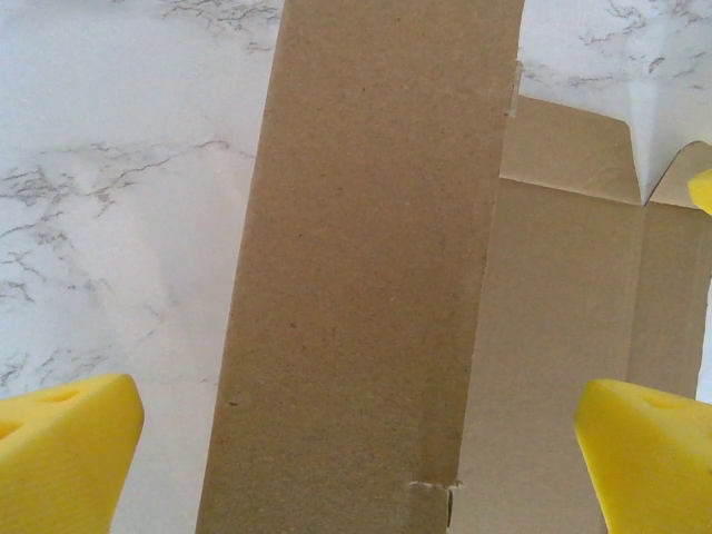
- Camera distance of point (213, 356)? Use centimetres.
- around 23.7 centimetres
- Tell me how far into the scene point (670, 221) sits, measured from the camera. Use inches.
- around 11.0 inches
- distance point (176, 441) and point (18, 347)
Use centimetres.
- around 9.5 centimetres
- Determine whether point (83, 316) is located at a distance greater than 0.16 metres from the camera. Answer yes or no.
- yes
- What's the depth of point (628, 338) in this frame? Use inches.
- around 10.7 inches
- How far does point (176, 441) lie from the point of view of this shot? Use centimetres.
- around 23.3 centimetres
